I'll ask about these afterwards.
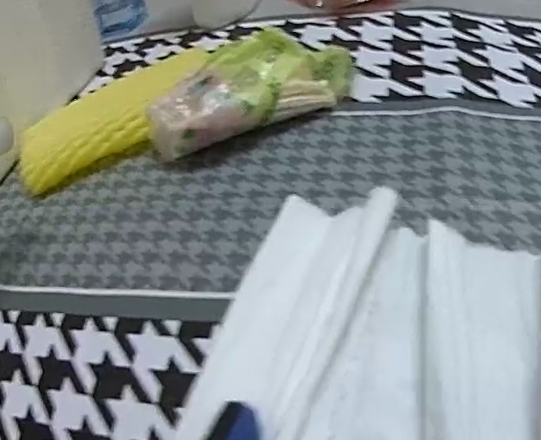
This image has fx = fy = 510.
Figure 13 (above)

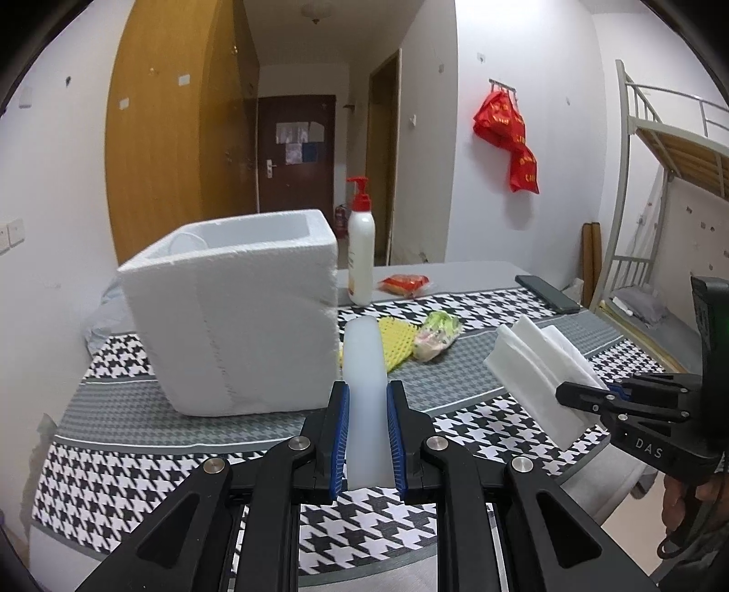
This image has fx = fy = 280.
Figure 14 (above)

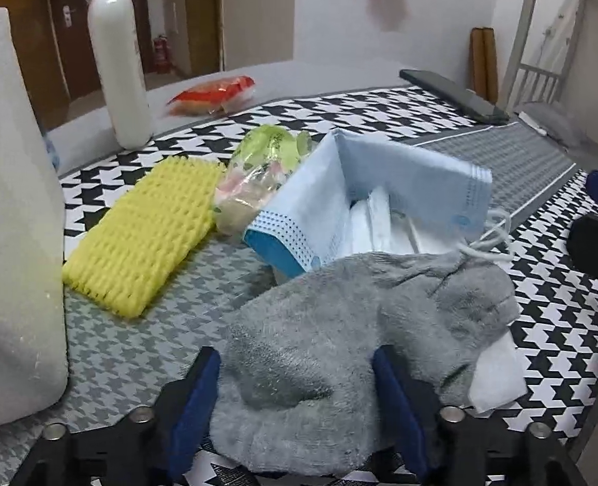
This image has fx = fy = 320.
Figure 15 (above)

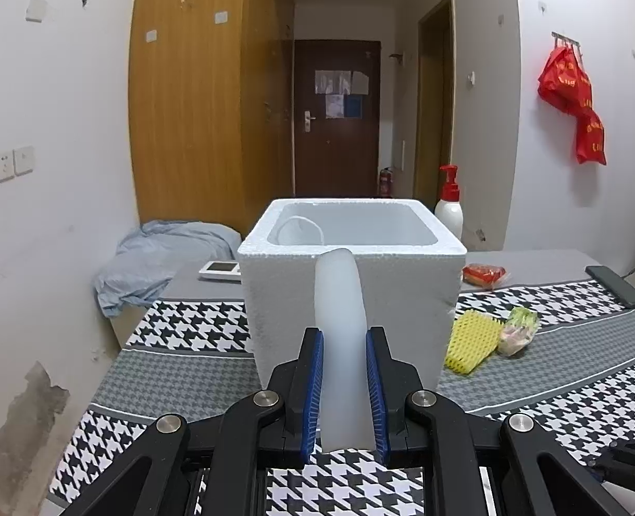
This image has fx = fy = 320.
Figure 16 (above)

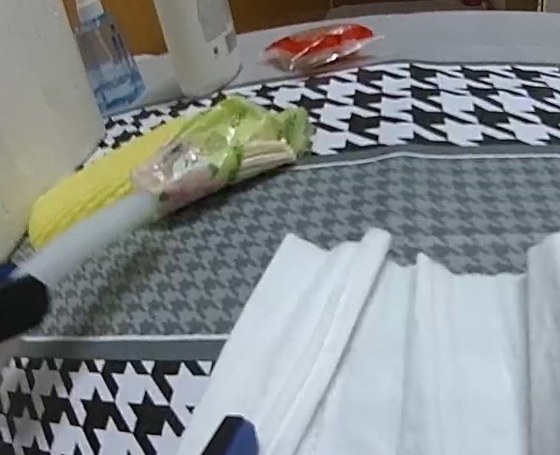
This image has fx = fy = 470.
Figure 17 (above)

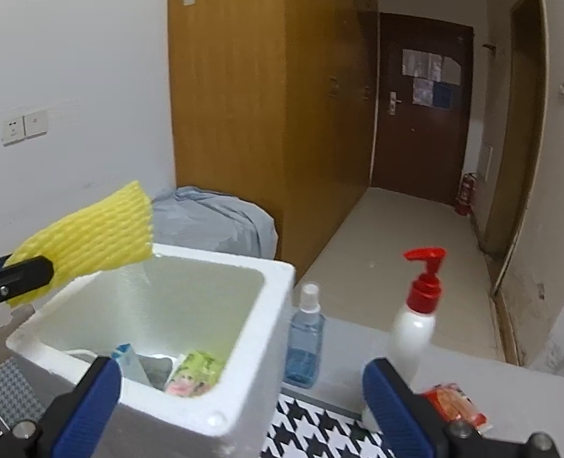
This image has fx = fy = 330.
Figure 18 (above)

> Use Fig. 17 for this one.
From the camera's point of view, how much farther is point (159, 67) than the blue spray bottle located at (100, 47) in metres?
~0.095 metres
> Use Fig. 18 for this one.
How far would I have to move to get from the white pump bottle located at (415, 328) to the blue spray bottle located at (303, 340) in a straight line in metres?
~0.124 metres
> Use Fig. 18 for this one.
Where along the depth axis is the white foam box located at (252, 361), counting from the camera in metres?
~0.180 metres
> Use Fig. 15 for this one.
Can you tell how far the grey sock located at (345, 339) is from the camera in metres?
~0.107 metres
